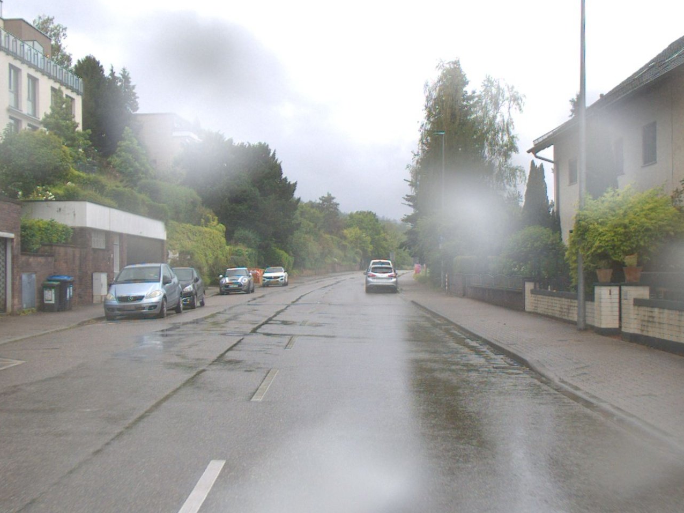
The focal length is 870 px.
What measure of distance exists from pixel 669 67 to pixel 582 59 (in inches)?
319

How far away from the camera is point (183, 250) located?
58.4 m

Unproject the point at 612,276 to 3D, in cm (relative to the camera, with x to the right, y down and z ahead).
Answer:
(594, 41, 1904)

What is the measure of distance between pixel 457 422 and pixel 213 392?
3.12 meters

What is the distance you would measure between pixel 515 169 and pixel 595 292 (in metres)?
43.7

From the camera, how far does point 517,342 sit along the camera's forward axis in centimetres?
1659

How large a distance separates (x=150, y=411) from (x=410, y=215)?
5881 cm

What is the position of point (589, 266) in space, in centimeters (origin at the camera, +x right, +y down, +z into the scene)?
(543, 21, 1904)

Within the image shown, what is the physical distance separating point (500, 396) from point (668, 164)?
18.6 metres

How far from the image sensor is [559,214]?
118 ft

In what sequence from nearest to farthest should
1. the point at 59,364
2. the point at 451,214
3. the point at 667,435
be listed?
the point at 667,435, the point at 59,364, the point at 451,214

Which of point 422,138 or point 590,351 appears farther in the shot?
point 422,138

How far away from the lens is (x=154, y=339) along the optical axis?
996 inches

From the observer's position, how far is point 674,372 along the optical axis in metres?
12.1

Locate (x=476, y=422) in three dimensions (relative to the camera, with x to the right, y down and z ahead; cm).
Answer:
(133, 157, 859)

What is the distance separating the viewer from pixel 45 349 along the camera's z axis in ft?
53.5

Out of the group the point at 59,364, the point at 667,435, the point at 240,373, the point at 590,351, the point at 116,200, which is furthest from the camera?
the point at 116,200

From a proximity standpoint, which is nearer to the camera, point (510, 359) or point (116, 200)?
point (510, 359)

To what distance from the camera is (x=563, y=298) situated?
863 inches

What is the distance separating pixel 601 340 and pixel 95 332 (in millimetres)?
11417

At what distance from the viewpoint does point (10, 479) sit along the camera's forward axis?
20.4ft

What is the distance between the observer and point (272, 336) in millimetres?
18201

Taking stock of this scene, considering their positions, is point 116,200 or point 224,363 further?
point 116,200
